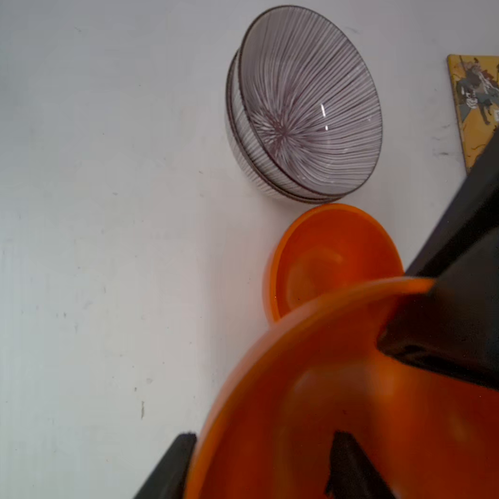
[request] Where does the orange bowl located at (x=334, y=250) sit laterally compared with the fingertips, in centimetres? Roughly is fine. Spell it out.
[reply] five centimetres right
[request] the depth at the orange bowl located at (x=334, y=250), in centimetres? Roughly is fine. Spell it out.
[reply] twenty-five centimetres
